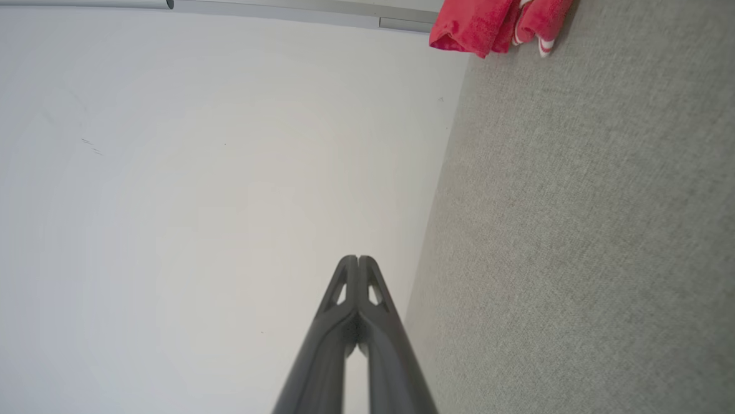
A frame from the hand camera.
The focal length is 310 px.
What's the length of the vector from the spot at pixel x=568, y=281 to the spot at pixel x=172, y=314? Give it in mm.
707 mm
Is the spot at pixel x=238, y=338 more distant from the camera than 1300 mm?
No
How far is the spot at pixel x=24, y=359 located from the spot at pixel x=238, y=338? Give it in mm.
478 mm
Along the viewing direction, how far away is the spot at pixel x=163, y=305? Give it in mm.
607 mm
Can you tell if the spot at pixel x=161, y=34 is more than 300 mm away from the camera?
Yes
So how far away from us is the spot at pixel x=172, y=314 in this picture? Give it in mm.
617 mm
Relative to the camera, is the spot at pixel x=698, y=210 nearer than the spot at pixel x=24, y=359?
Yes
